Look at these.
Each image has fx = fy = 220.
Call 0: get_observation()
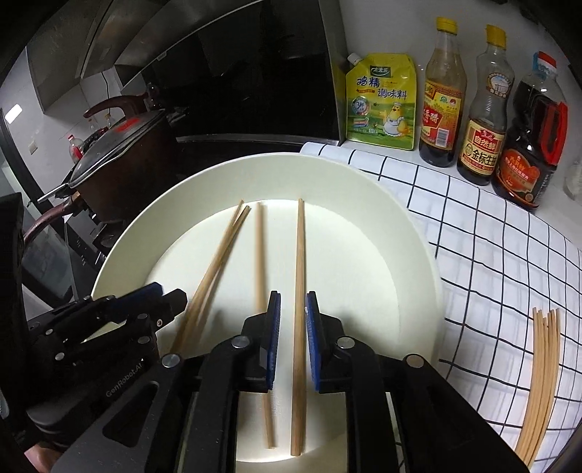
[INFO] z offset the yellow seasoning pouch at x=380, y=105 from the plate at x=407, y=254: 16.3 cm
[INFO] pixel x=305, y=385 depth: 13.5 cm
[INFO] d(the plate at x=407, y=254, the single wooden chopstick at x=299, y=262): 9.3 cm
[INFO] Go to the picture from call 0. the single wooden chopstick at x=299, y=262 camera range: 19.8 cm
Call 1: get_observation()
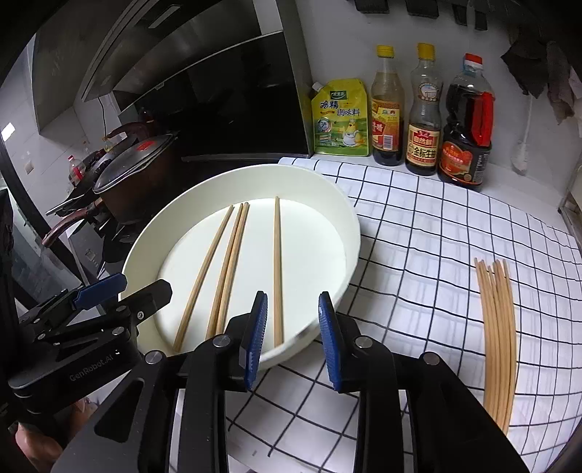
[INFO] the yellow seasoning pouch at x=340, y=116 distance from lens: 41.8 cm
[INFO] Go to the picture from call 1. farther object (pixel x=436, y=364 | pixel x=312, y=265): pixel x=312, y=265
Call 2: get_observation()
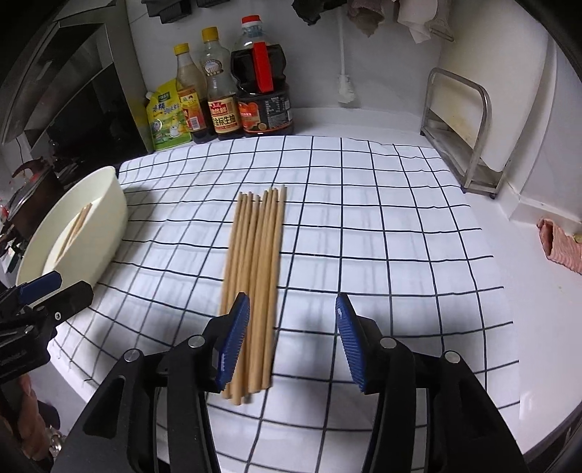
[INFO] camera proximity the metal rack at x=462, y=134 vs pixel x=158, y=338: pixel x=158, y=338
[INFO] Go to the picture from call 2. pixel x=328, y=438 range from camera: 11.5 cm
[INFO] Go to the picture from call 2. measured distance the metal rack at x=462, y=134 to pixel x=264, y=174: 33.0 cm
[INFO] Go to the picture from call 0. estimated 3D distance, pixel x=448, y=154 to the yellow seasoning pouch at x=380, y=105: 14.0 cm
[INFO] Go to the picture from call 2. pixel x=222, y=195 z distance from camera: 29.9 cm
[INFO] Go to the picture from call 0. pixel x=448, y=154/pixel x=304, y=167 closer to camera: pixel x=304, y=167
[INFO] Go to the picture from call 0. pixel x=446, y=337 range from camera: 15.2 cm
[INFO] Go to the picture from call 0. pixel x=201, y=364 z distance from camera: 6.9 cm
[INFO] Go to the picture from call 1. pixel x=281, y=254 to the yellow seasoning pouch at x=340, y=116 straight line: 34.8 cm
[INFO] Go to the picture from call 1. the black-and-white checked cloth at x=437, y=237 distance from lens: 27.0 cm
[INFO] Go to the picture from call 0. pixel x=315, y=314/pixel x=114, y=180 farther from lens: pixel x=114, y=180
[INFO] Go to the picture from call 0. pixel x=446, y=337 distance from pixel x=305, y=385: 13.0 cm
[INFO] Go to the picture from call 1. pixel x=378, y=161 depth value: 41.6 cm
